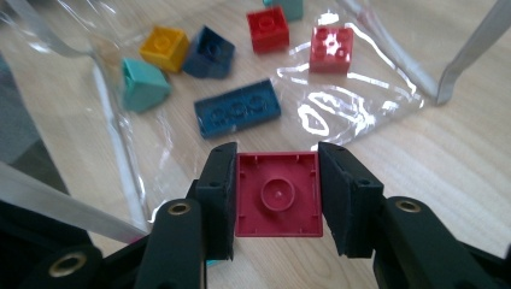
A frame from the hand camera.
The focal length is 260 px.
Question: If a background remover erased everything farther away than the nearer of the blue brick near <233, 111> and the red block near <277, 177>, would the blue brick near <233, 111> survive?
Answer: no

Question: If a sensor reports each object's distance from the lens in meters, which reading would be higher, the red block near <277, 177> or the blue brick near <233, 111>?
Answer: the blue brick

